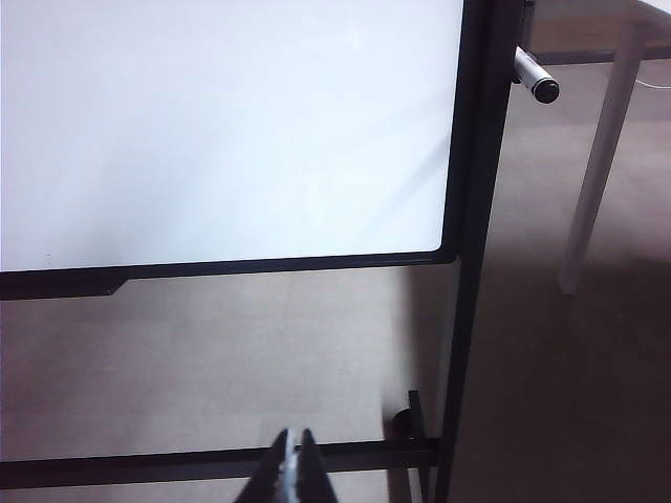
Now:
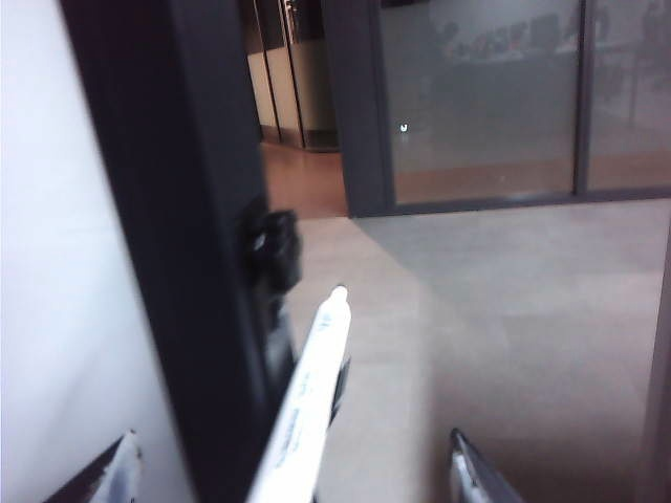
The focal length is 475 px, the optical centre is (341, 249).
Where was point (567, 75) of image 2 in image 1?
out of view
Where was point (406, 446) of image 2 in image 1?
hidden
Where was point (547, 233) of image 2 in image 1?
hidden
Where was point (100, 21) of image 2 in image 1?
out of view
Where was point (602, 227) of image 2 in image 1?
hidden
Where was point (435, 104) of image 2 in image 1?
out of view
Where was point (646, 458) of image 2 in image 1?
[571, 249]
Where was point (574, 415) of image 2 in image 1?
[514, 230]
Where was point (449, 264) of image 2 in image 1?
hidden
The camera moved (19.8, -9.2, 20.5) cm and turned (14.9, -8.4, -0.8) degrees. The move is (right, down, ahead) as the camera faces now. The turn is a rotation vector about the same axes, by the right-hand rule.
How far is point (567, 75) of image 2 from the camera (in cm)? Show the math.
Same point in image 1: out of view, so can't triangulate
Depth by eye ~ 243.6 cm
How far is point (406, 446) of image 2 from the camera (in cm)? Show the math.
Same point in image 1: hidden, so can't triangulate
Depth by eye ~ 127.7 cm
